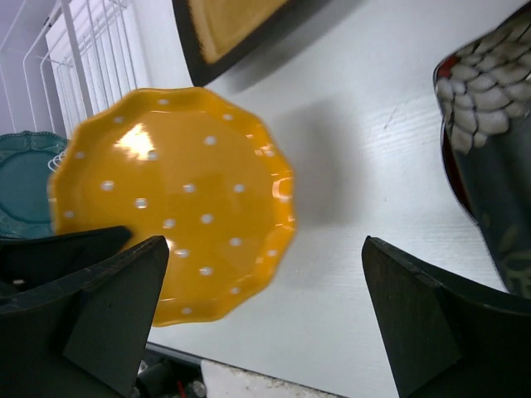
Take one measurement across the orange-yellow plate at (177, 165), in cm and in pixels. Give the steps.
True size ~ 19.4 cm
Edge pixels: (95, 117), (269, 281)
Apparent size = sqrt((269 - 95)**2 + (281 - 117)**2) = 239 px
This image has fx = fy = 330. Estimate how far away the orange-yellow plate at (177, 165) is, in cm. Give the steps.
Depth = focal length * true size / apparent size = 330 * 19.4 / 239 = 26.8 cm
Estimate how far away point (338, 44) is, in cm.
32.0
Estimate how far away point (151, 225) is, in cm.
27.0
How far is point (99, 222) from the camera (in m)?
0.268
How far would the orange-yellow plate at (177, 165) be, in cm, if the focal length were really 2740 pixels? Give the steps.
Depth = focal length * true size / apparent size = 2740 * 19.4 / 239 = 222.4 cm
